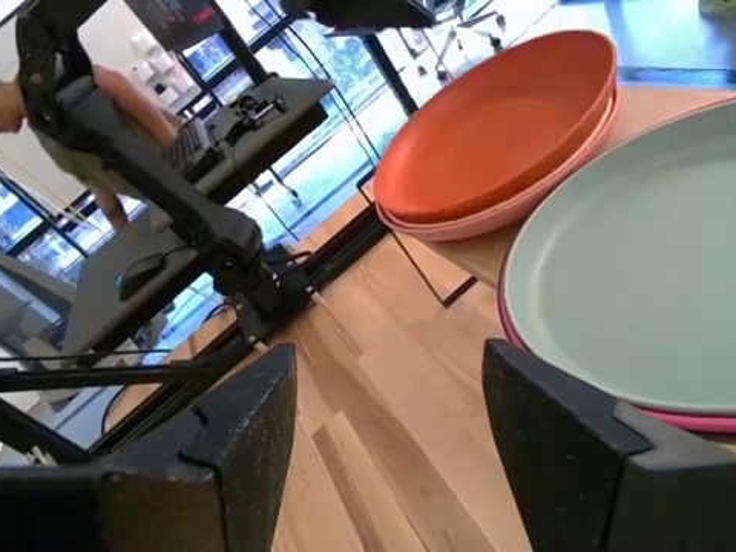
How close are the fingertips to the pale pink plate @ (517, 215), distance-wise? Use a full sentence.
From the fingertips, the distance to the pale pink plate @ (517, 215) comes to 0.245 m.
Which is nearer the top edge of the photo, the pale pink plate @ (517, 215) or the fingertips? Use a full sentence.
The pale pink plate @ (517, 215) is nearer the top of the photo than the fingertips.
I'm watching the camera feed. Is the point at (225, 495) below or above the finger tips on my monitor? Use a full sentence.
The point at (225, 495) appears below the finger tips in the image.
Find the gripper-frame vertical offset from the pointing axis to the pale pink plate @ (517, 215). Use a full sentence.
The up/down offset of the pale pink plate @ (517, 215) from the tool axis, in the gripper's frame, is 0.022 m down.
